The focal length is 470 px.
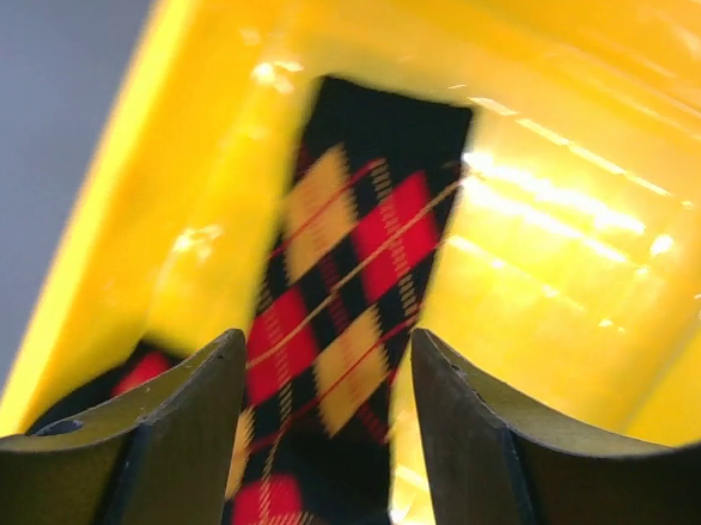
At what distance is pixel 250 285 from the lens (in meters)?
0.21

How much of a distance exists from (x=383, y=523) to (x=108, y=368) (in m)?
0.13

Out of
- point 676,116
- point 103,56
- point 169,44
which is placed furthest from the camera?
point 103,56

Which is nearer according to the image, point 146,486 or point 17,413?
point 146,486

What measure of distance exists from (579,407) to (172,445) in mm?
183

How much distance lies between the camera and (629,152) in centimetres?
19.0

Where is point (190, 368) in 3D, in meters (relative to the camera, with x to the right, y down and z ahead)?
(-0.037, 0.024, 0.106)

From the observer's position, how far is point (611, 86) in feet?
0.61

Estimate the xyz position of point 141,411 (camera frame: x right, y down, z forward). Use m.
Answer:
(-0.037, 0.027, 0.081)

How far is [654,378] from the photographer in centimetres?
19.8

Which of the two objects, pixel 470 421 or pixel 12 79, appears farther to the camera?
pixel 12 79

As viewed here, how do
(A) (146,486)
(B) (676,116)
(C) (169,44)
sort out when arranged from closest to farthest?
1. (A) (146,486)
2. (C) (169,44)
3. (B) (676,116)

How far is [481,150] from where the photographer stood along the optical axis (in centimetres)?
19.6

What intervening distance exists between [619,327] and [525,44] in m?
0.12

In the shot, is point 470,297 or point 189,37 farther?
point 470,297

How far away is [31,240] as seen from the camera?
230mm

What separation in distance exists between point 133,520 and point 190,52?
147mm

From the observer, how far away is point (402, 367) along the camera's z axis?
0.670 ft

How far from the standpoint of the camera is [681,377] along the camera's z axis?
0.632 feet

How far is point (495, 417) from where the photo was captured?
3.19 inches

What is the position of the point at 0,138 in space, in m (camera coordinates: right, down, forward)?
(-0.173, -0.061, 0.226)

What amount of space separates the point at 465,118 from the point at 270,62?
0.09 m

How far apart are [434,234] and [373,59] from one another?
7.7 centimetres
